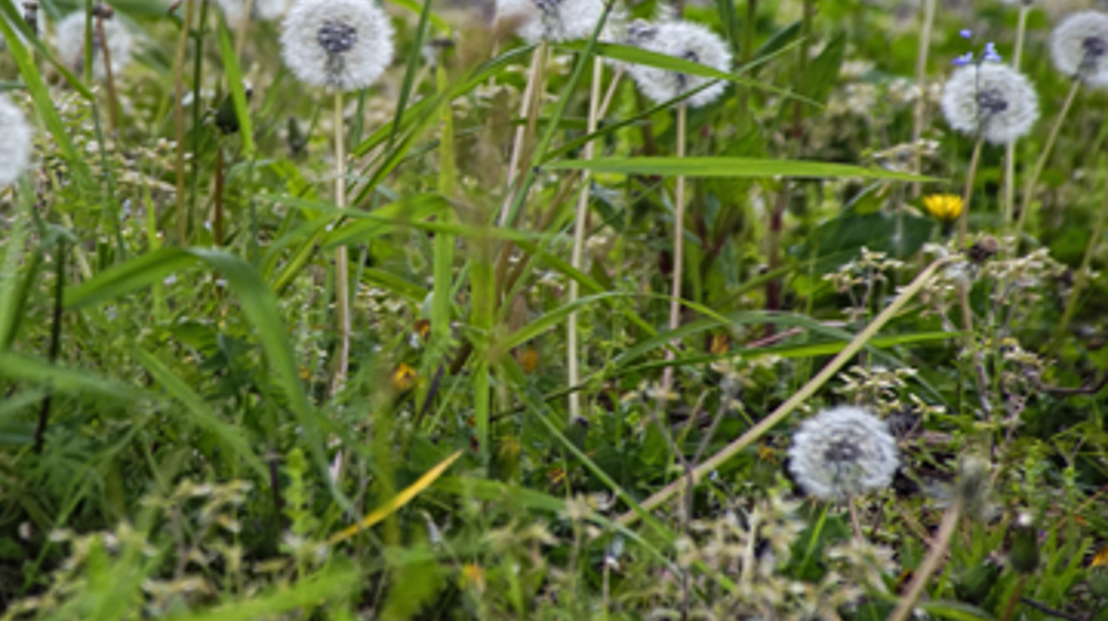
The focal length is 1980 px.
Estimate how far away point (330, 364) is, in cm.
72.6
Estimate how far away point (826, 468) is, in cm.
64.0
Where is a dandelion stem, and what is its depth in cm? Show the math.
Position in the image: (340, 250)
Opposite edges: (340, 93), (340, 391)
Size in the image = 391 - 93 = 298 px
Real size ≈ 10.5 cm
Depth = focal length · real size / size in the image = 1980 · 10.5 / 298 = 69.8 cm
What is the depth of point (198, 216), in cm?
76.9
